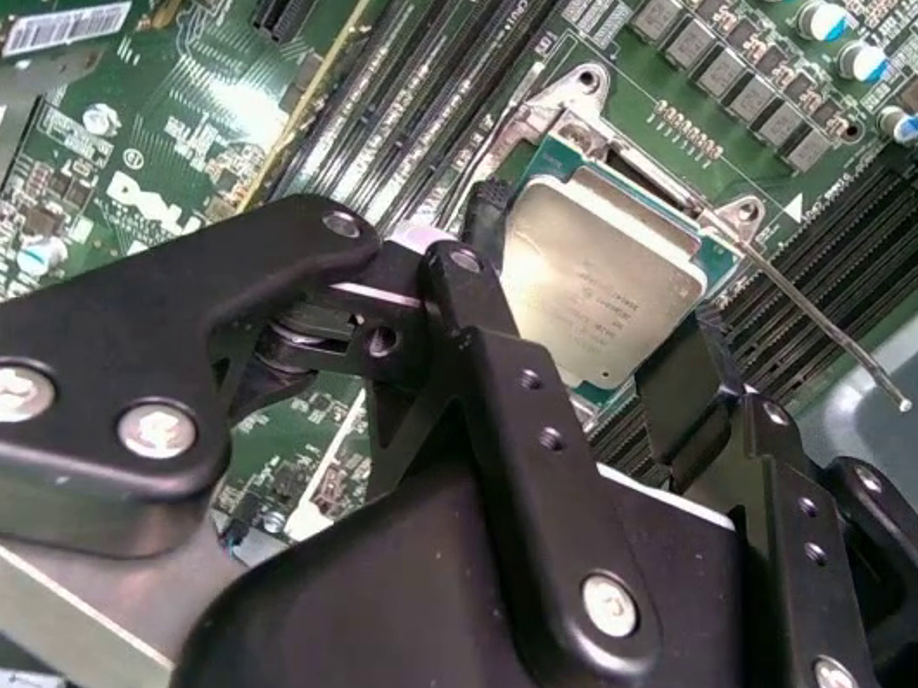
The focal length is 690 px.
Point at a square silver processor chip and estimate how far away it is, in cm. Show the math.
Position in the image: (600, 275)
Endpoints: (513, 203), (664, 338)
Size in the image = √((664 − 513)² + (338 − 203)²) = 203 px
True size ≈ 4.3 cm
Distance = focal length × true size / size in the image = 690 × 4.3 / 203 = 14.6 cm
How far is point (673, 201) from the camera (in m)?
0.177
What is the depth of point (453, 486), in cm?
7.5
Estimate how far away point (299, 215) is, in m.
0.104
